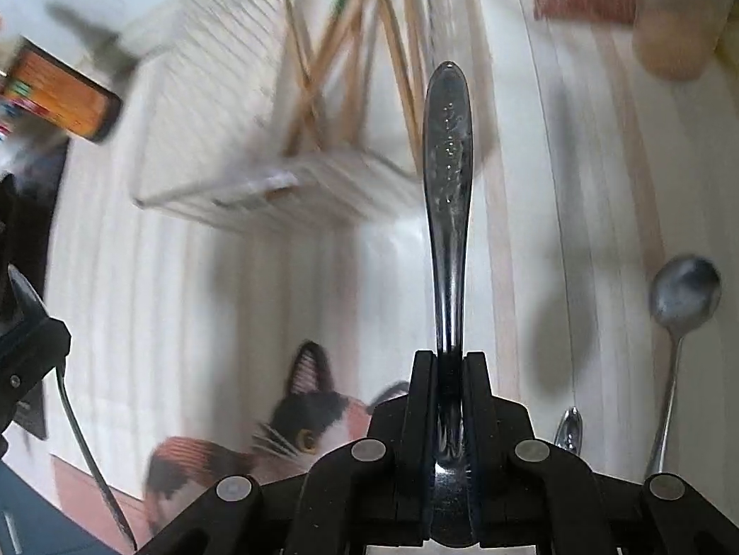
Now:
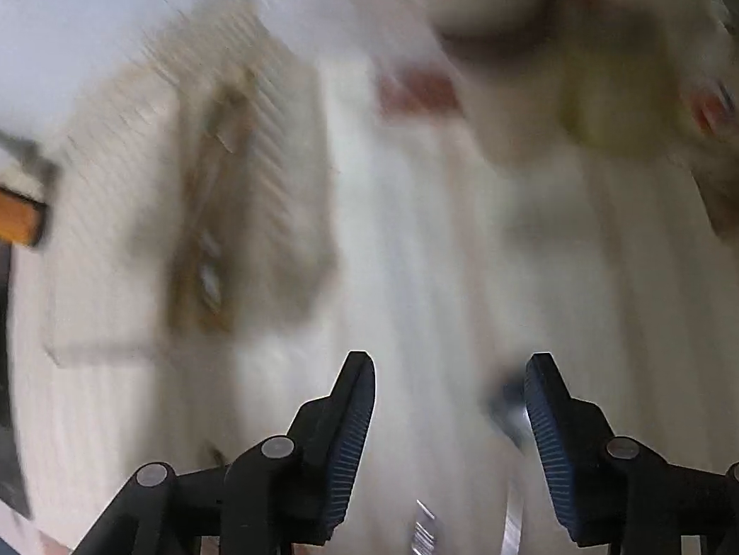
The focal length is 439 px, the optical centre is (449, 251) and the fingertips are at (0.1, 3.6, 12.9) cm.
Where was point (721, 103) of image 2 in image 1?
out of view
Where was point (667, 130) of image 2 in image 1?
out of view
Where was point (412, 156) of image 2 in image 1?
[572, 53]
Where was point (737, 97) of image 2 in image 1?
out of view
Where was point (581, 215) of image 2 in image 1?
[730, 128]
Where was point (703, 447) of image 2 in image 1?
out of view
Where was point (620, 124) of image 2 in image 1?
out of view
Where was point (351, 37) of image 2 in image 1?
out of view
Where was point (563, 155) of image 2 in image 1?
[713, 74]
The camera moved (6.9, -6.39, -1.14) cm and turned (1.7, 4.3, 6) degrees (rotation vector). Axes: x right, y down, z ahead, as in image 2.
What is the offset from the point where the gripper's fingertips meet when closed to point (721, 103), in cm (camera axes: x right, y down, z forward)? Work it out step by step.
Match in image 1: out of view, so can't triangulate
Depth ~ 22.4 cm
Right of the camera ~ 17.0 cm
Down from the camera ~ -9.2 cm
Offset = (right, down, depth) - fingertips = (17.0, -9.2, 22.4) - (0.1, 3.6, 12.9) = (16.9, -12.8, 9.5) cm
Is that point where the fingertips would close? no
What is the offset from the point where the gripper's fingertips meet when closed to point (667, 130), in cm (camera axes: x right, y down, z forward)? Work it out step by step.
Match in image 1: out of view, so can't triangulate
Depth ~ 23.1 cm
Right of the camera ~ 12.9 cm
Down from the camera ~ -7.2 cm
Offset = (right, down, depth) - fingertips = (12.9, -7.2, 23.1) - (0.1, 3.6, 12.9) = (12.8, -10.8, 10.2) cm
Is that point where the fingertips would close? no
